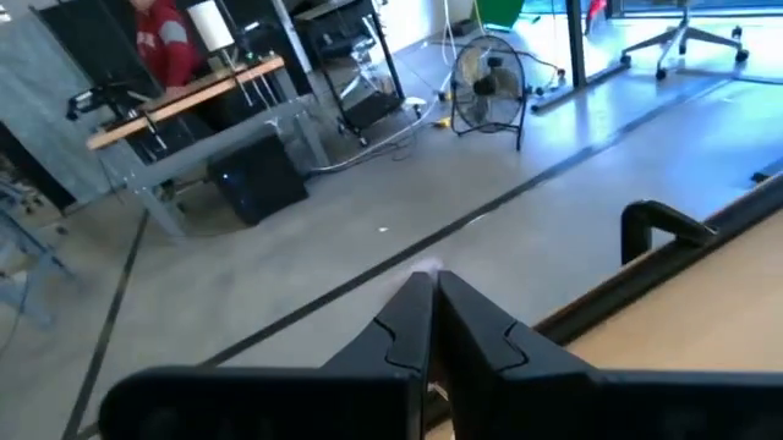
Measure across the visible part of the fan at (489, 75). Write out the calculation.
True size ≈ 60.6 cm
Endpoints: (489, 36), (489, 132)
Size in pixels = 132 − 36 = 96 px
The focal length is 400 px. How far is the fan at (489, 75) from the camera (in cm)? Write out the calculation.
Depth = focal length × true size ÷ size in pixels = 400 × 60.6 ÷ 96 = 252.5 cm
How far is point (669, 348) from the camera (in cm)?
30.9
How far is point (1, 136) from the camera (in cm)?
347.5
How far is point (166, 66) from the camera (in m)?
2.804
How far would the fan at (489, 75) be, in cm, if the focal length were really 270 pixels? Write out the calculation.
Depth = focal length × true size ÷ size in pixels = 270 × 60.6 ÷ 96 = 170.4 cm
